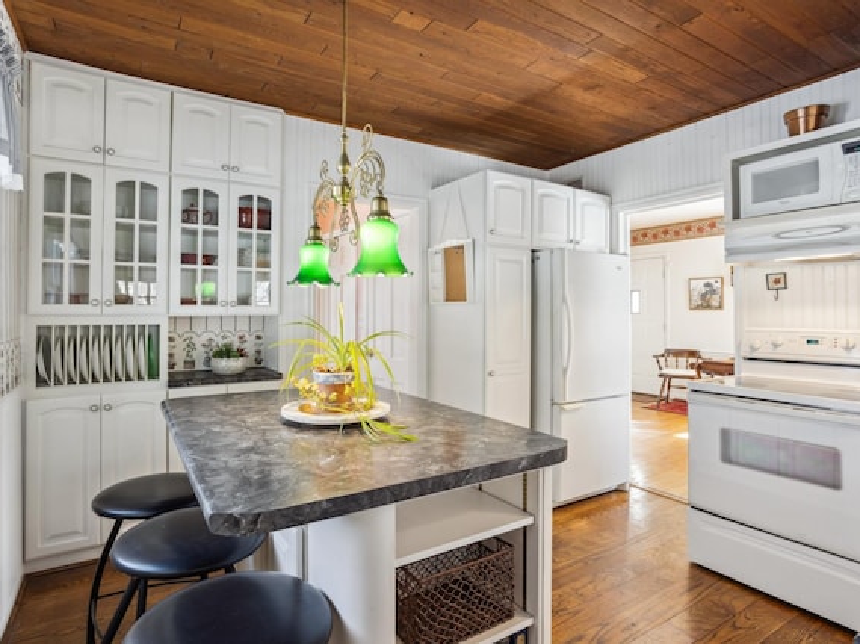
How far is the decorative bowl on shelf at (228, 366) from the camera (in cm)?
295.3
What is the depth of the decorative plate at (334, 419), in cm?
162.1
